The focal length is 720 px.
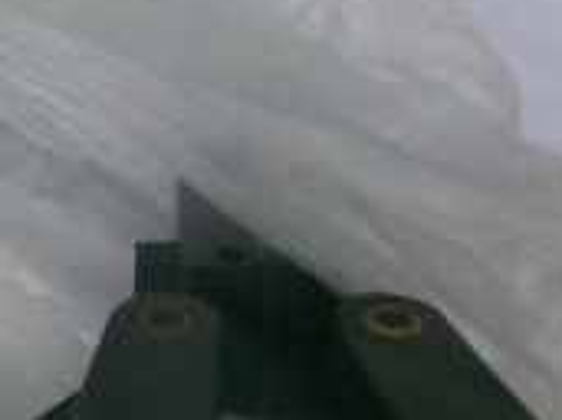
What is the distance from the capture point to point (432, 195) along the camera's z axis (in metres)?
0.119

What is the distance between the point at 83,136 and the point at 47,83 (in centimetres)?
1.2

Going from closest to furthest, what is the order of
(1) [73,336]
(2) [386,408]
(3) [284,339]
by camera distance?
(2) [386,408], (3) [284,339], (1) [73,336]

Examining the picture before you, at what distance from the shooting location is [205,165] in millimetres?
122

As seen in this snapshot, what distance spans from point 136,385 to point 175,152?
66 millimetres

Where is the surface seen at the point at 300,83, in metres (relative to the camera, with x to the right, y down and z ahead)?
(0.003, -0.022, 0.125)

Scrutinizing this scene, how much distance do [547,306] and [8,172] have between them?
0.287ft

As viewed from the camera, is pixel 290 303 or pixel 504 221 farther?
pixel 504 221

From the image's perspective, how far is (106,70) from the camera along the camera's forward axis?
4.90 inches

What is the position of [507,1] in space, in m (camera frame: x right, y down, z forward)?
(0.043, -0.040, 0.142)

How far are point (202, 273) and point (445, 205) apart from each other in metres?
0.050

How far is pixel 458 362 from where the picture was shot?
0.069m

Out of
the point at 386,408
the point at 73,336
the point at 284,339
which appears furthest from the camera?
the point at 73,336

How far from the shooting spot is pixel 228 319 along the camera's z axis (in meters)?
0.083

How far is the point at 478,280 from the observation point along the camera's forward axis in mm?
113

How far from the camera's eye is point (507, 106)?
12.0 centimetres

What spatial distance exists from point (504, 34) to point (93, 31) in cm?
7.5

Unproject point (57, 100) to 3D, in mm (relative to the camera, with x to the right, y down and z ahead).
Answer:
(-40, -20, 122)

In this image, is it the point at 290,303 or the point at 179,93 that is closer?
the point at 290,303

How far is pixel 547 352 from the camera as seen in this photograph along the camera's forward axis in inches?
4.25

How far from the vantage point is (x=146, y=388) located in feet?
0.202

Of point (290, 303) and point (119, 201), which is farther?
point (119, 201)
